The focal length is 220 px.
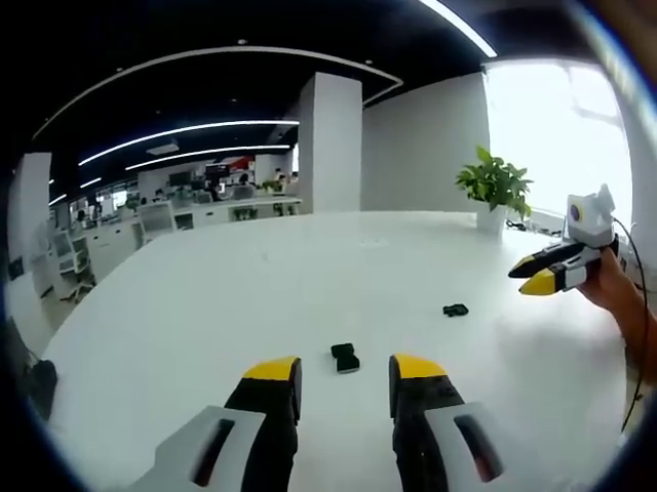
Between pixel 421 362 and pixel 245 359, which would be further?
pixel 245 359

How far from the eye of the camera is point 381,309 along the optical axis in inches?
10.08

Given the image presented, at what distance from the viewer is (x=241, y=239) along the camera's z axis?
22.50 inches

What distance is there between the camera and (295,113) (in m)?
3.184

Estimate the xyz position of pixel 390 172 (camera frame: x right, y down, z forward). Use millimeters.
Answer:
(726, -1177, 2808)

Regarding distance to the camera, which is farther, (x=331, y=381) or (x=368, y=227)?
(x=368, y=227)

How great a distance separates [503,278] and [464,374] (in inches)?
11.17

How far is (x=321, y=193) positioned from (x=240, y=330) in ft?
6.980

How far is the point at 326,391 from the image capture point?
144 mm

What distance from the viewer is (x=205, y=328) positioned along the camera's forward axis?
203 mm

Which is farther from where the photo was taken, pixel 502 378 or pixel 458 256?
pixel 458 256

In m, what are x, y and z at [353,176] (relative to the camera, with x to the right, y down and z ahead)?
(0.167, -0.878, 2.259)

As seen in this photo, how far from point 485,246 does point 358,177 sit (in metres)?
1.948

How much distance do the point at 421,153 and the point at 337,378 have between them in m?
2.764

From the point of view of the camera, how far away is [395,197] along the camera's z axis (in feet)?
9.228

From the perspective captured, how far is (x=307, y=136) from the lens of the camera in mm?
2071

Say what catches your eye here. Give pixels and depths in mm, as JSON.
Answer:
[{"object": "white round counter", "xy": [205, 297], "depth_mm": 267}, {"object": "buckle", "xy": [345, 357], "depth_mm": 172}]

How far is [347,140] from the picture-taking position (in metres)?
2.092
